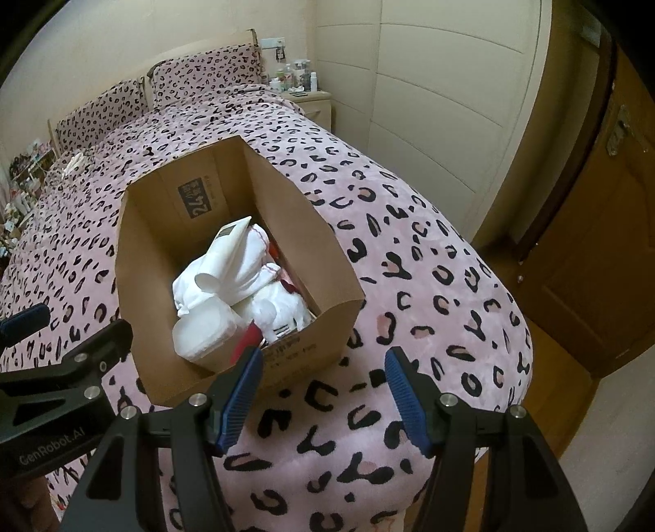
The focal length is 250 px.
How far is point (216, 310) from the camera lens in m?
0.210

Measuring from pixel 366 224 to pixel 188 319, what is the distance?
0.287 metres

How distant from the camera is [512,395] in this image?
257mm

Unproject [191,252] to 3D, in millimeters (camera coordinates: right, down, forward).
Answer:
(-184, -42, 320)

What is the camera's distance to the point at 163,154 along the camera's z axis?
0.603 metres

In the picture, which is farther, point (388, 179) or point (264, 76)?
point (264, 76)

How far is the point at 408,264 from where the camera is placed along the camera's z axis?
35.1 centimetres

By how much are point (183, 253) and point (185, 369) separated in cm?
18.8

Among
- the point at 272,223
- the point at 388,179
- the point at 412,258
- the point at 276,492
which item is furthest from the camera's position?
the point at 388,179

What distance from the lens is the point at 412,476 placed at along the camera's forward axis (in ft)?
0.610

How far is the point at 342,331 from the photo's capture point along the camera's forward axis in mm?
187

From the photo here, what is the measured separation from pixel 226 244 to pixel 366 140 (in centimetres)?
138.2

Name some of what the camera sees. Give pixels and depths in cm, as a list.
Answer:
- cardboard box (163, 262): 26.1 cm
- dark label (196, 200): 26.5 cm
- nightstand (312, 102): 134.9 cm

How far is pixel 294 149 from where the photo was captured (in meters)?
0.530

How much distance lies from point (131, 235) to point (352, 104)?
1525 mm

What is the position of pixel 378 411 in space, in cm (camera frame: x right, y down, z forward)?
(6.1, 13.8, 24.1)

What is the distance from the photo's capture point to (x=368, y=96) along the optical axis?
1084mm

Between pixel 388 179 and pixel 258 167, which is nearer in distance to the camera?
pixel 258 167
